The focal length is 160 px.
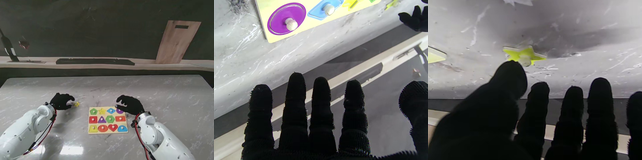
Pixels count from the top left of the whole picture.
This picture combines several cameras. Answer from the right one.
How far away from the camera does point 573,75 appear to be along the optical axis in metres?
0.227

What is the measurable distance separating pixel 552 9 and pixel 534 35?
3.5 cm

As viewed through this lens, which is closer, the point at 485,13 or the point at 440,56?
the point at 485,13

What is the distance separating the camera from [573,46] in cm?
14.3

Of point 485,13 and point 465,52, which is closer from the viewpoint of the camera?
point 485,13

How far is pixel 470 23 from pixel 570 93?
0.316 feet

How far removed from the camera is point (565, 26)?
115 millimetres

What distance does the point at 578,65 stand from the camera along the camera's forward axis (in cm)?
18.6

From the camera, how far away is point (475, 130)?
58 millimetres

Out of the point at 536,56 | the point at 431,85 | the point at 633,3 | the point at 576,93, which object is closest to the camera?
the point at 633,3

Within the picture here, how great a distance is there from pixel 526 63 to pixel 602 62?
8.5cm

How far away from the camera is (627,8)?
9.1 cm

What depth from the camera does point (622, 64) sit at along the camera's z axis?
0.172 m

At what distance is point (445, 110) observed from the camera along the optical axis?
0.683 meters

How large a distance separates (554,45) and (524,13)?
4.6cm

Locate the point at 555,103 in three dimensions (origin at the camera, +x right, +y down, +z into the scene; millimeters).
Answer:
(60, 68, 454)

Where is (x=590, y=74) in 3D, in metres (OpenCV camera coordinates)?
(0.077, -0.008, 0.215)
